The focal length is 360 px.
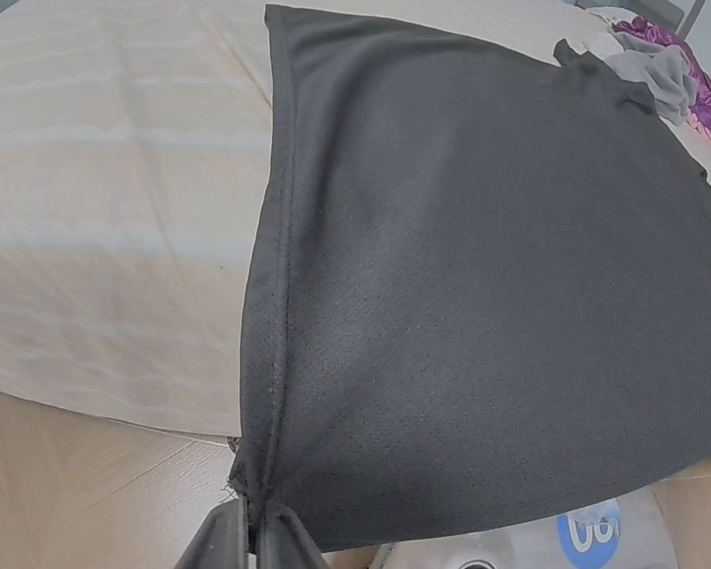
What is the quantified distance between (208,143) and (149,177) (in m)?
0.043

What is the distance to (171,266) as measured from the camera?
0.173 m

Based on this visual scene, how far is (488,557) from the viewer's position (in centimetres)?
25.4

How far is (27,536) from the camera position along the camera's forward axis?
299mm

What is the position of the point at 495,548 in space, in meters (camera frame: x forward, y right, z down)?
(0.262, 0.135, 0.218)

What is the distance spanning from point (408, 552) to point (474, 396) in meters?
0.212

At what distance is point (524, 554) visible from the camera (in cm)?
26.5

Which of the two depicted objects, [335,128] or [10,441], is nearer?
[335,128]

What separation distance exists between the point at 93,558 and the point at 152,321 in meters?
0.449

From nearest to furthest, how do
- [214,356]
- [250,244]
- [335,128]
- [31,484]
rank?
[250,244] → [335,128] → [214,356] → [31,484]

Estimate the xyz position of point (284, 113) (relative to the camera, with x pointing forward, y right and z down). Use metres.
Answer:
(0.204, -0.038, -0.103)

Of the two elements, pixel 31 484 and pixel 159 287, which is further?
pixel 31 484

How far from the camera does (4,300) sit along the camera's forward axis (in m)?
0.178

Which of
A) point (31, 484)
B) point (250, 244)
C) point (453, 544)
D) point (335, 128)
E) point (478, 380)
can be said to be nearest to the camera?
point (478, 380)

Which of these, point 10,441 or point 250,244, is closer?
point 250,244

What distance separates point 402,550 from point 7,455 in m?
0.599

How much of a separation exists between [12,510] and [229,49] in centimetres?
68.7

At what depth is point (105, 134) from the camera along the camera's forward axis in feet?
0.607

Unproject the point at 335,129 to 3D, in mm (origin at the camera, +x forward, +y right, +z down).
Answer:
(203, -8, -90)

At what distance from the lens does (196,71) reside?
9.61 inches

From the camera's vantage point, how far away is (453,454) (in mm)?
141

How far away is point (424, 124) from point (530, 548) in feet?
1.169

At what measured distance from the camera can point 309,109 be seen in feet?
0.681
